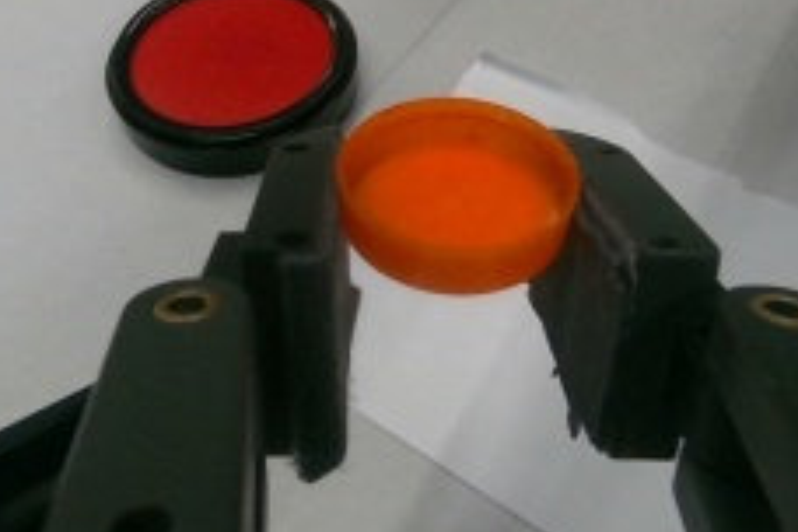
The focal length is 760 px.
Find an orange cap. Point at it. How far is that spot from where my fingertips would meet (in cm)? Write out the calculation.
Where the fingertips would meet: at (425, 233), depth ≈ 10.8 cm
Orange cap: at (456, 194), depth ≈ 7.8 cm
Ahead = object depth - fingertip depth = 7.8 - 10.8 = -3.0 cm
Right of the fingertips ≈ 0.2 cm
Down from the fingertips ≈ -0.3 cm
Distance = √(ahead² + right² + down²) = √((-3.0)² + 0.2² + (-0.3)²) = 3.0 cm
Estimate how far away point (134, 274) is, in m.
0.186
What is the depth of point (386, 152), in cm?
8.3
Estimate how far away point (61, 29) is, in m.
0.235
